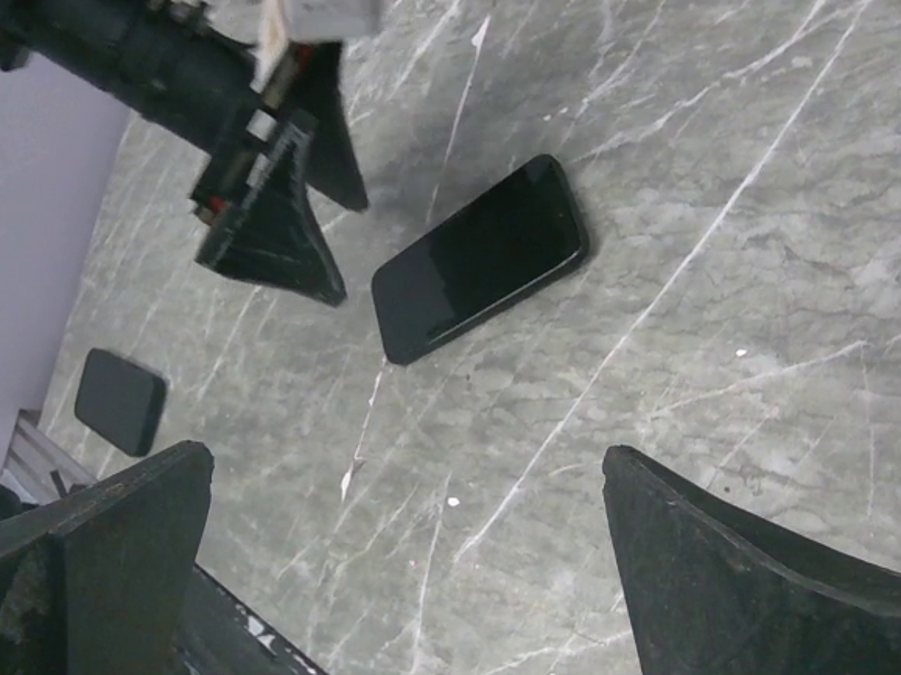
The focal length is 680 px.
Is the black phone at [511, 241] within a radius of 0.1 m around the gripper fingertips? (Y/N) N
